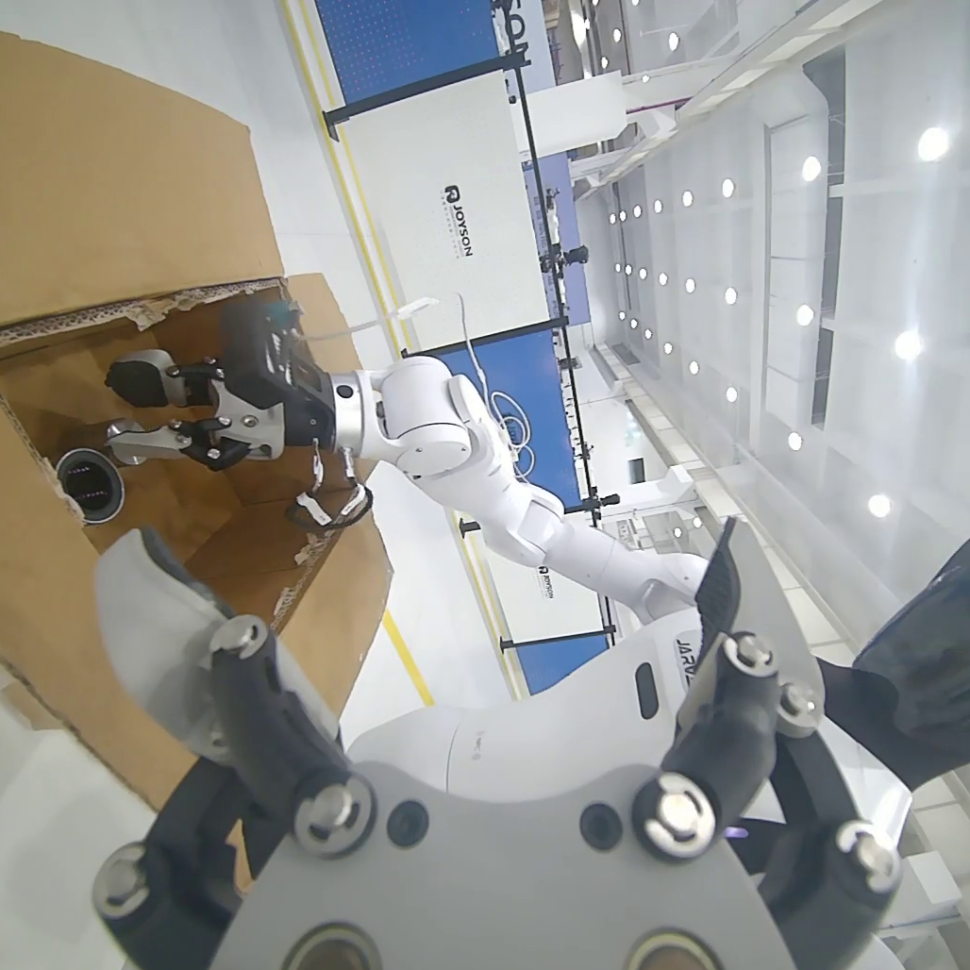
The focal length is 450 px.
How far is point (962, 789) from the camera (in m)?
3.965
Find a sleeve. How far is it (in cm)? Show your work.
Location: (91, 484)
Opposite edges: (70, 451), (115, 516)
Apparent span = √((115 - 70)² + (516 - 451)²) = 79 px
Actual span ≈ 4.9 cm
Depth = focal length · actual span / apparent span = 450 · 4.9 / 79 = 27.9 cm
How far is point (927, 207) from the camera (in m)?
3.891
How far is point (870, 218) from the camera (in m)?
4.427
